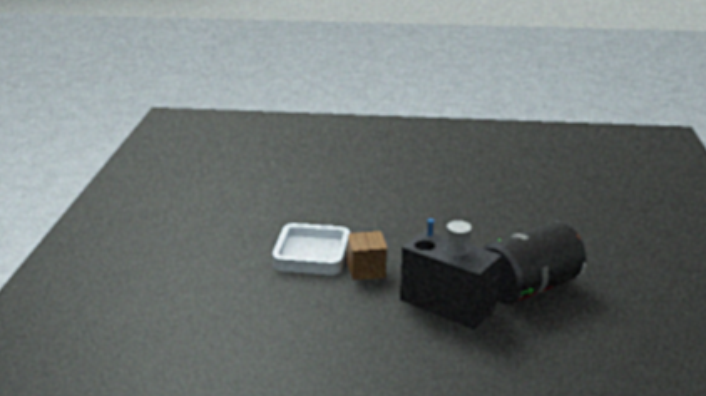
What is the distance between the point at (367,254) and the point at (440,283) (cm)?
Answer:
around 11.3 centimeters
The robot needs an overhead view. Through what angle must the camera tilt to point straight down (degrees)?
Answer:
around 63 deg
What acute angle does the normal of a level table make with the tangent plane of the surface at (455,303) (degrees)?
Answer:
around 0 deg
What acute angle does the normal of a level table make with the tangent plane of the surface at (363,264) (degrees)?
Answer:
around 0 deg
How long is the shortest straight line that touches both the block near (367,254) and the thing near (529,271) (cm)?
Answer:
around 11.0 centimeters
